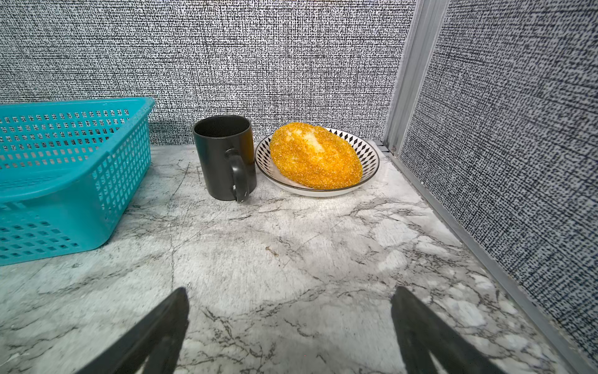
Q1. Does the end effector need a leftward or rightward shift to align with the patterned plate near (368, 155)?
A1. The patterned plate near (368, 155)? right.

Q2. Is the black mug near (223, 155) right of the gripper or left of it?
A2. left

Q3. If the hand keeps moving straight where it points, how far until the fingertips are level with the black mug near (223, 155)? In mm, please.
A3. 200mm ahead.

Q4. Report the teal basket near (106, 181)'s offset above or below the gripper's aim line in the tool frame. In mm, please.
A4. Go 20mm down.

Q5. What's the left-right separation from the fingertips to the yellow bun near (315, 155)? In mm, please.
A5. Maybe 32mm to the right.

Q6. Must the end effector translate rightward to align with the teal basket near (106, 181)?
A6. No

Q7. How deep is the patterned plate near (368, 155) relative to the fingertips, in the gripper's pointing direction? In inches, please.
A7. About 11.2in.

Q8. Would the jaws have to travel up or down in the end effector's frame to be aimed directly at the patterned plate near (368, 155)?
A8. It's down.

